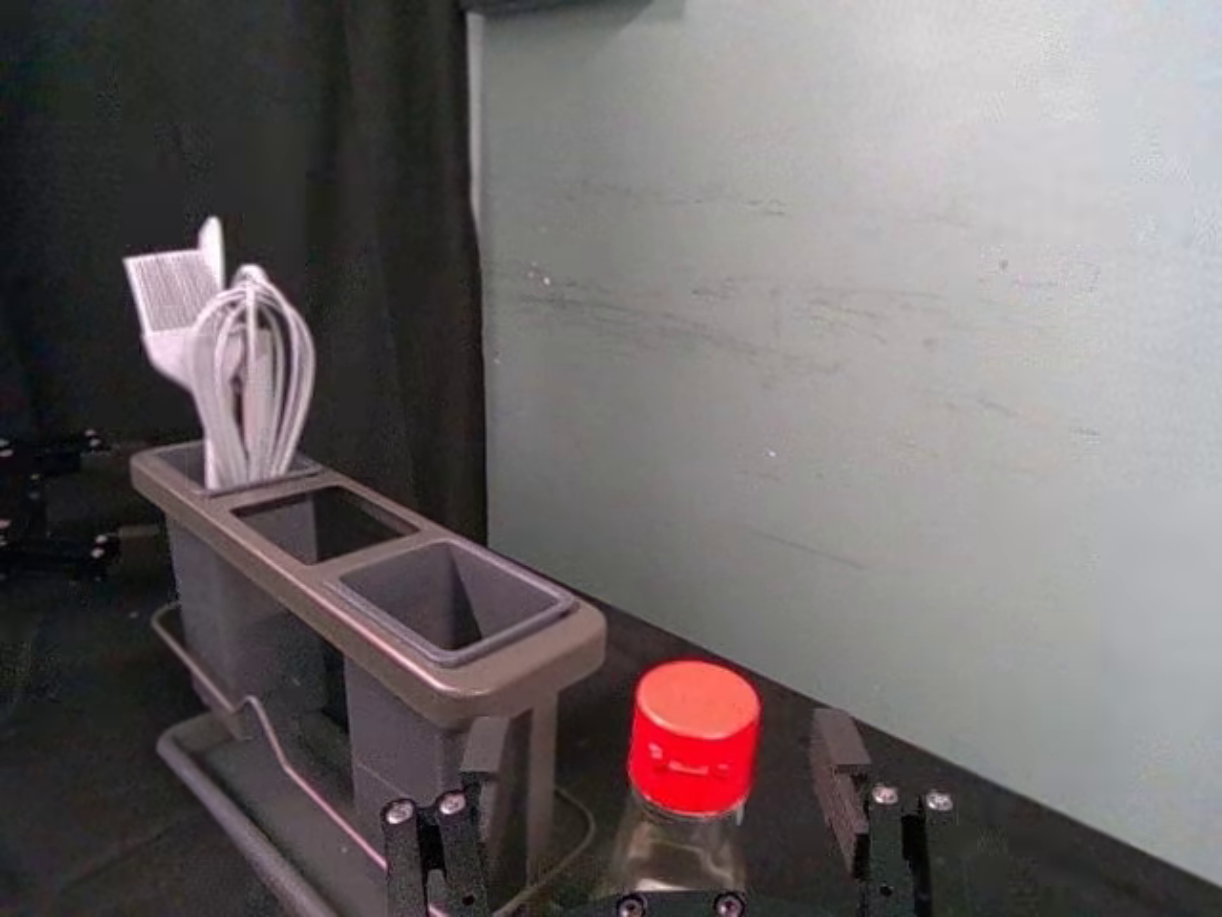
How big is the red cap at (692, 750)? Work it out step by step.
True size ~ 3.4 cm
Opposite edges: (685, 812), (702, 664)
Size in pixels = sqrt((702 - 685)**2 + (812 - 664)**2) = 149 px
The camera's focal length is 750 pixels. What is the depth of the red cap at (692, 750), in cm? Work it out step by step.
Depth = focal length * true size / size in pixels = 750 * 3.4 / 149 = 17.1 cm
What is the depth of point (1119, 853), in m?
0.351
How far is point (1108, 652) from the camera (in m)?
0.622
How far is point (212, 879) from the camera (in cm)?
31.6
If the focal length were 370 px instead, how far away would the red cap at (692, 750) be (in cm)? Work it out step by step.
Depth = focal length * true size / size in pixels = 370 * 3.4 / 149 = 8.4 cm
